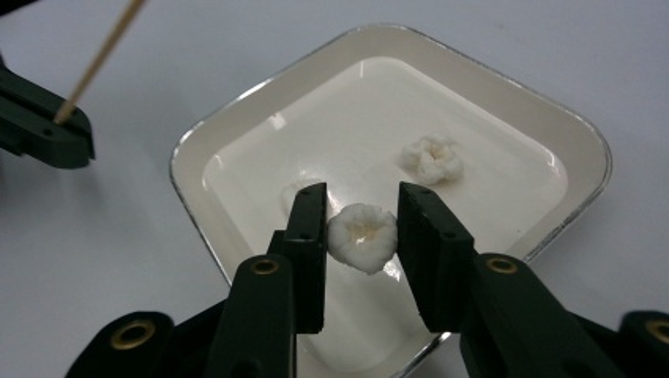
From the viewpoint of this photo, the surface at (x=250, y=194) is 16.7 centimetres away.
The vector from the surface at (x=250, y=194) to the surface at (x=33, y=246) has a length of 11.8 centimetres.
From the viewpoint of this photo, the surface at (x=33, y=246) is 17.6 centimetres away.
